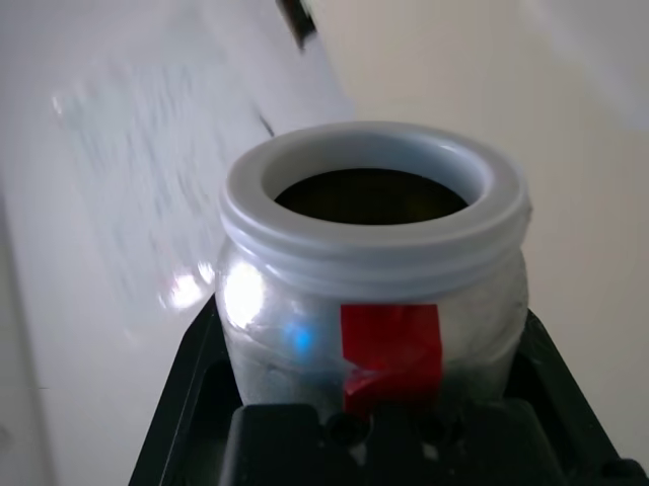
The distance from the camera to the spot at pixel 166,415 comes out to 7 centimeters.
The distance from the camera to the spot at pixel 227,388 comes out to 8 centimeters.
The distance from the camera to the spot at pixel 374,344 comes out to 6 centimeters.
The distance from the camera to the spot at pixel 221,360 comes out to 8 centimeters.
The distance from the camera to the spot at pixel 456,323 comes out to 7 centimeters.
